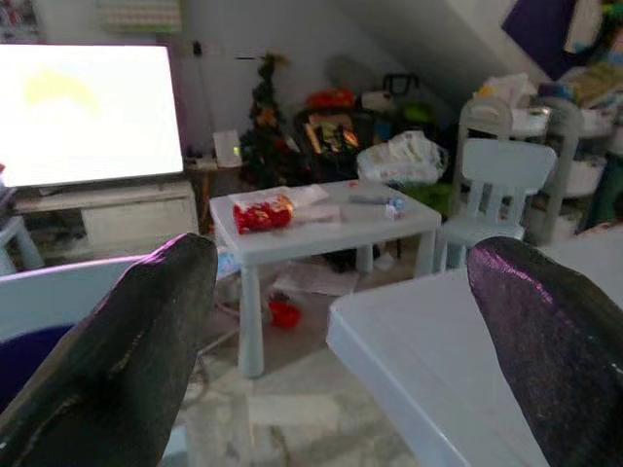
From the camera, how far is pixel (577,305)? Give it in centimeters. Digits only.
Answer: 6.7
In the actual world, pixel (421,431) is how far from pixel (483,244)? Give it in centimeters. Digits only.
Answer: 22.7
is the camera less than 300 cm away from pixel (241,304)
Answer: yes
